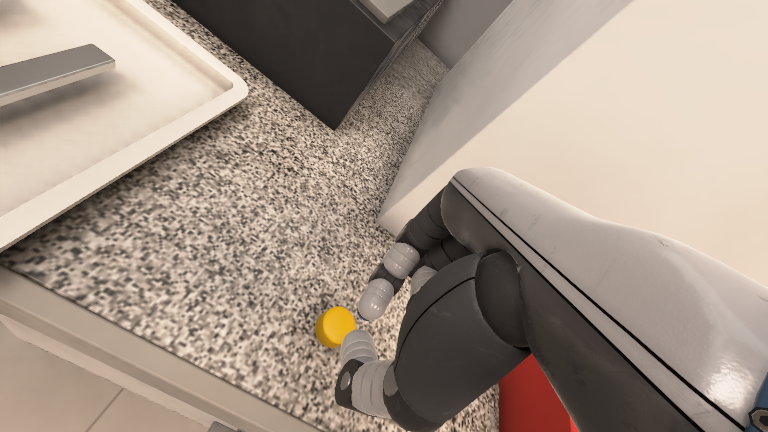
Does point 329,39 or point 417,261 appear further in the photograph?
point 329,39

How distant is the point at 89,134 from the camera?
0.234m

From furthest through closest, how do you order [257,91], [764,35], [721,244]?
[257,91] → [721,244] → [764,35]

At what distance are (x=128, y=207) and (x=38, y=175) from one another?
0.167ft

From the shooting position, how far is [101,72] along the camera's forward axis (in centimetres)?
24.1

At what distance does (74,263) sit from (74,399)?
852 mm

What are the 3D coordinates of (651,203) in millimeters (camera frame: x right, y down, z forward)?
(228, -11, 261)

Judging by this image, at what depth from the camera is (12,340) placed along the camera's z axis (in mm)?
712

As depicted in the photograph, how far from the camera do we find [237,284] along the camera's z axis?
0.245 m

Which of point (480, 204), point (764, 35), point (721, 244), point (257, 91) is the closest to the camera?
point (480, 204)

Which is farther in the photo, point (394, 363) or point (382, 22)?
point (382, 22)

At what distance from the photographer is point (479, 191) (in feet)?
0.440

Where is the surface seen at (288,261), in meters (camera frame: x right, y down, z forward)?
(-0.088, 0.042, 0.280)

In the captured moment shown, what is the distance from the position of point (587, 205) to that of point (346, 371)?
0.252 meters

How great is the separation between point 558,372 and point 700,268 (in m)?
0.039

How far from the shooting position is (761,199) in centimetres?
23.5

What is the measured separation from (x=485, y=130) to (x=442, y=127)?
0.137 metres

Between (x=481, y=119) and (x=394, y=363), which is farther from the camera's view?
(x=481, y=119)

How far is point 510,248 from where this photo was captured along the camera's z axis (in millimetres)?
100

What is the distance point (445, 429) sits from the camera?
0.288 meters

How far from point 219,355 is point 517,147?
0.927 feet

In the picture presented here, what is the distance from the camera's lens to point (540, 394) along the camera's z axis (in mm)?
311

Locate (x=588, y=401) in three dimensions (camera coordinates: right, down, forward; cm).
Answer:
(4.7, 4.2, 7.0)
